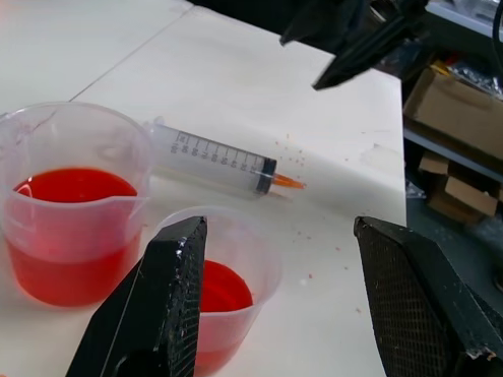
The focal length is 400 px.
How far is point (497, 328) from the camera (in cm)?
6.1
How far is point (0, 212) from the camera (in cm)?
21.7
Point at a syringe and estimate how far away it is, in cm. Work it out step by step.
Position in the image: (188, 153)
Edges: (216, 181), (229, 145)
Apparent size = √((229 − 216)² + (181 − 145)²) = 38 px
Physical size ≈ 3.6 cm
Depth = focal length × physical size ÷ apparent size = 400 × 3.6 ÷ 38 = 37.9 cm
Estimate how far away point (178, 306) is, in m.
0.069
